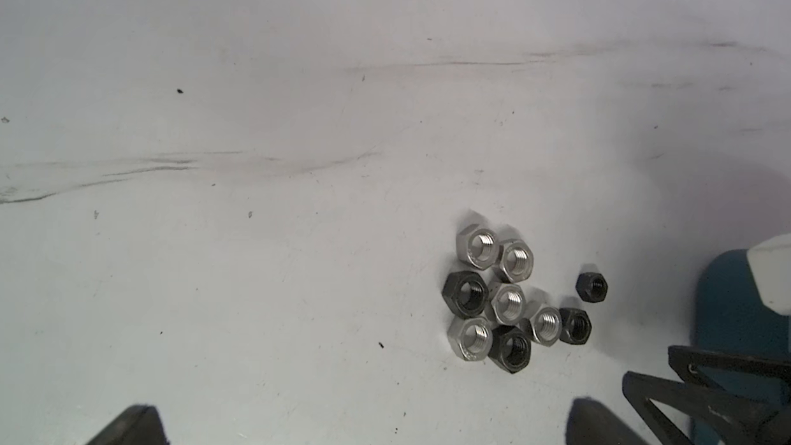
[INFO] the black nut at 464,292 lateral offset: 7 cm right
[INFO] axial distance tip to the shiny hexagonal nut at 477,247: 16 cm
[INFO] the shiny hexagonal nut at 477,247 offset from gripper (L/R): 8 cm right
[INFO] TCP to the black nut at 464,292 along tool axis: 14 cm
